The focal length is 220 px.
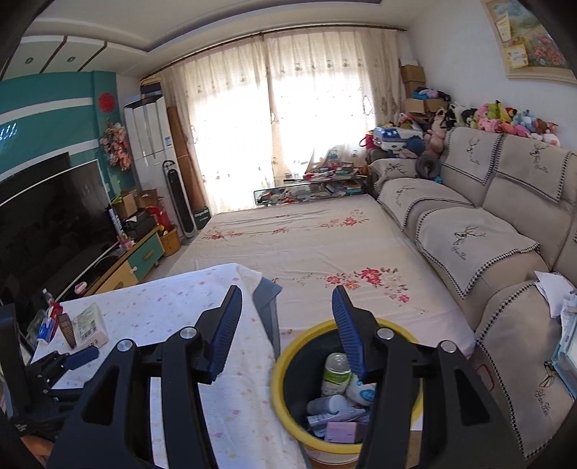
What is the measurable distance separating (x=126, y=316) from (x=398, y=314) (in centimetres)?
97.9

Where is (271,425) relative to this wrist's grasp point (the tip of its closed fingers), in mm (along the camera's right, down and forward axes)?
(-21, 208, 79)

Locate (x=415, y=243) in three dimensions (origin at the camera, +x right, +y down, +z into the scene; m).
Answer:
(0.816, 0.048, 1.242)

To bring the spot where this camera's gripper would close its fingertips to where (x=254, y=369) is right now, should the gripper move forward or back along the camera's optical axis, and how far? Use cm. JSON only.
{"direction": "forward", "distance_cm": 15.1}

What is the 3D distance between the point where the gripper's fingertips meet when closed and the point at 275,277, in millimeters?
1169

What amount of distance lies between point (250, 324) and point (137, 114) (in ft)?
8.735

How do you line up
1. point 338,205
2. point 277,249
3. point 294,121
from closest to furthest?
point 277,249 → point 338,205 → point 294,121

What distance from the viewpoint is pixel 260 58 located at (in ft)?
6.528

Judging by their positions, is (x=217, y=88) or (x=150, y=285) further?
(x=217, y=88)

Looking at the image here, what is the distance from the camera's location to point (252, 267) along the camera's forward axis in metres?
1.403

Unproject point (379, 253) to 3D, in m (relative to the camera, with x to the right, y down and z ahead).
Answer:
(0.579, 0.106, 1.299)

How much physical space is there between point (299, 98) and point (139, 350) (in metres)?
2.735

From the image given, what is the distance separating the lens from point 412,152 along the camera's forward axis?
5.677 feet

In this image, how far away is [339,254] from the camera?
137.7 centimetres

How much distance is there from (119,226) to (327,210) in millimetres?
1983

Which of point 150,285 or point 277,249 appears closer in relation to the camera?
point 150,285

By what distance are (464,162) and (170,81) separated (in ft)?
11.011

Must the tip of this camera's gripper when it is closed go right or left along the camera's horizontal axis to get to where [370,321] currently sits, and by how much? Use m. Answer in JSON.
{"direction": "right", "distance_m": 0.033}

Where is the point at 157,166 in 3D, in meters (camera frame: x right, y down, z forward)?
(-1.470, -0.794, 2.139)

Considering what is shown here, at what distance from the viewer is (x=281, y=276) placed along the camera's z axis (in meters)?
1.269

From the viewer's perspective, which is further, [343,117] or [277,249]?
[343,117]

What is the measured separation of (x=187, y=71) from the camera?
2.037 m

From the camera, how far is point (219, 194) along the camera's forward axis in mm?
2781

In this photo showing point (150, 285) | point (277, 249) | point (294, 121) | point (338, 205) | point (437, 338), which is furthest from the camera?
point (294, 121)

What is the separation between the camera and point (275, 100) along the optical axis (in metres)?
2.263

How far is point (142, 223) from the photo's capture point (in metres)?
1.822

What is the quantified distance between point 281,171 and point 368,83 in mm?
1582
